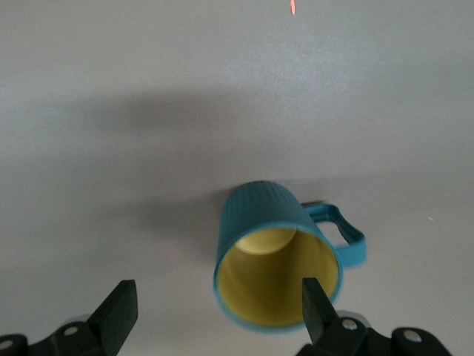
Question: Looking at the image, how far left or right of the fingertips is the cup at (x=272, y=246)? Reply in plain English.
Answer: 43 millimeters to the right to line up with the cup at (x=272, y=246).

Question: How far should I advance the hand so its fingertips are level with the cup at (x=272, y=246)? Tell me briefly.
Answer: 104 millimeters or so.

